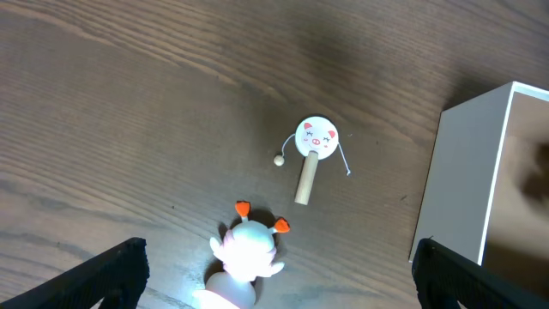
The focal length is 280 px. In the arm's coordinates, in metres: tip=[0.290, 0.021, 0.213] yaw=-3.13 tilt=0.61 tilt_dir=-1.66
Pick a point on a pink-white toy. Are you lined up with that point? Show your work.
Pink-white toy: at (246, 249)
Where the gripper would land, going straight down: (261, 215)
Error right in the image ≈ -0.013 m
Error up in the image ≈ -0.030 m
Image right, in the arm's axes = (cos(yaw), sin(yaw)) = (cos(-3.13), sin(-3.13)) = (-1.000, -0.012)
Image up, in the arm's axes = (-sin(yaw), cos(yaw)) = (0.012, -1.000)
Move = error right × image right + error up × image up = -0.013 × (-1.000, -0.012) + (-0.030) × (0.012, -1.000) = (0.013, 0.030) m
Target = tip + move = (0.290, 0.021) + (0.013, 0.030) = (0.303, 0.051) m
Distance to move = √(0.013² + 0.030²) = 0.033 m
Lined up (within 0.02 m)? 0.033 ≥ 0.02, so no
